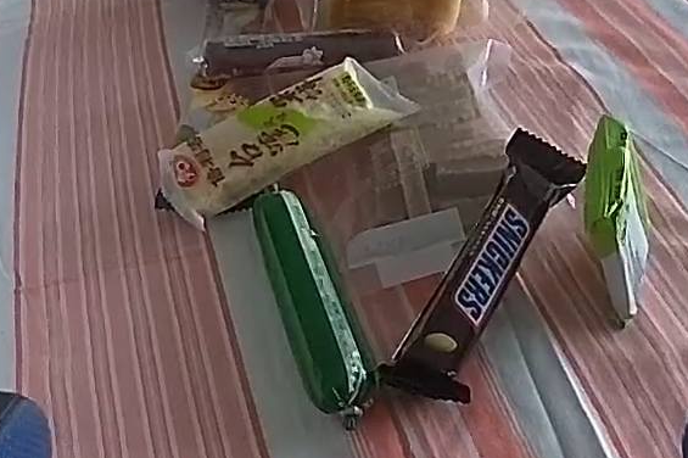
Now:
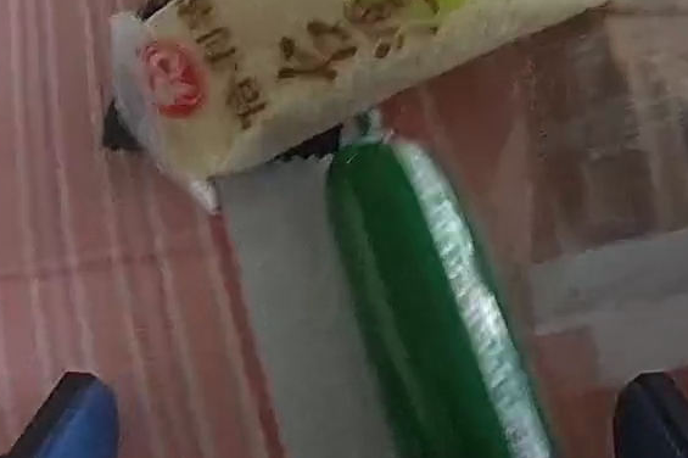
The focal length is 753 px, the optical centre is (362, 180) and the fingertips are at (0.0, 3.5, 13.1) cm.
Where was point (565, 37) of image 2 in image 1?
[370, 142]
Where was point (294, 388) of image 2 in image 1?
[240, 302]
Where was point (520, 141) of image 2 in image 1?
[350, 192]
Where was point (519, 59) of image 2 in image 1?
[351, 156]
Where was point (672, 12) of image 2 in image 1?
[425, 125]
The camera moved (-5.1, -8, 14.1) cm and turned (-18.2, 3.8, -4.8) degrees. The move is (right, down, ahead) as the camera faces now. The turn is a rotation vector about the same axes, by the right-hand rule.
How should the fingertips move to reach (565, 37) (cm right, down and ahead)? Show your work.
Same point in image 1: (370, 142)
Lens distortion: small
Without the rotation = (370, 142) rotated by (18.2, -3.8, 4.8) degrees = (332, -112)
Parallax in x = 332 - 565 = -233 px
Pixels from centre = 332 - 362 = -30 px
Depth = (focal length * move right - pixels from centre * move ahead) / parallax = (753 * (-5.1) - (-30) * 14.1) / (-233) = (-3840.3 - (-423)) / (-233) = -3417.3 / (-233) = 14.7 cm
Right of the camera ≈ 4.1 cm
Down from the camera ≈ -2.9 cm
Offset = (right, down, depth) - fingertips = (4.1, -2.9, 14.7) - (0.0, 3.5, 13.1) = (4.1, -6.4, 1.6) cm
Between the fingers? no
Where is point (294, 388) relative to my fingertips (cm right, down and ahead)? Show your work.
Same point in image 1: (240, 302)
Lens distortion: small
Without the rotation = (240, 302) rotated by (18.2, -3.8, 4.8) degrees = (188, 48)
Parallax in y = 48 - 388 = -340 px
Pixels from centre = 48 - 180 = -132 px
Depth = (focal length * move down - pixels from centre * move ahead) / parallax = (753 * (-8) - (-132) * 14.1) / (-340) = (-6024 - (-1861.2)) / (-340) = -4162.8 / (-340) = 12.2 cm
Right of the camera = (x - centre x) * depth / focal length = (294 - 362) * 12.2 / 753 = -1.1 cm
Down from the camera = (y - centre y) * depth / focal length = (388 - 180) * 12.2 / 753 = 3.4 cm
Offset = (right, down, depth) - fingertips = (-1.1, 3.4, 12.2) - (0.0, 3.5, 13.1) = (-1.1, -0.1, -0.9) cm
Between the fingers? yes
